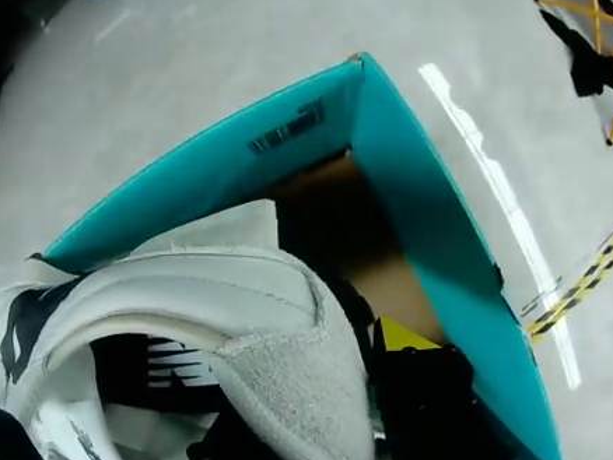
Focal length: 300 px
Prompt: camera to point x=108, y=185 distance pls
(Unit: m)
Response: 1.172

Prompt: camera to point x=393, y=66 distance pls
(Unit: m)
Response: 1.020

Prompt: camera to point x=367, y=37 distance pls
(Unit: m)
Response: 1.038

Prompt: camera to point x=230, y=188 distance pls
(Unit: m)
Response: 0.196

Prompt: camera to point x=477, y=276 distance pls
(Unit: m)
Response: 0.115

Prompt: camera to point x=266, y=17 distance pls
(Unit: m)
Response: 1.100

